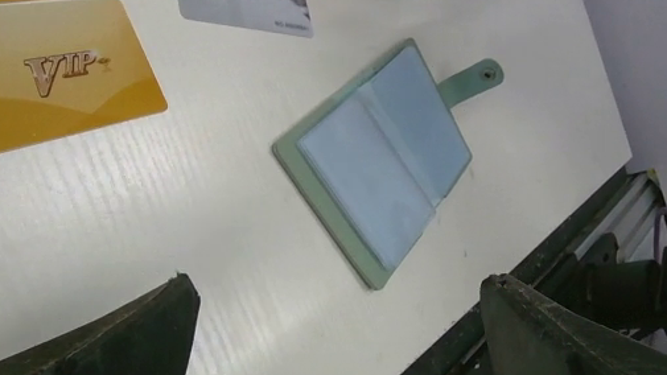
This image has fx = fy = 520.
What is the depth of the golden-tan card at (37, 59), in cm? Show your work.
True span ≈ 5.5 cm
Edge pixels: (24, 4), (56, 137)
Span in the image = √((56 - 24)² + (137 - 4)²) = 137 px
Distance from the camera = focal length · true span / span in the image = 520 · 5.5 / 137 = 20.9 cm
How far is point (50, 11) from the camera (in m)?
0.21
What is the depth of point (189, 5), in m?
0.26
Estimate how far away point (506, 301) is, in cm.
12.3
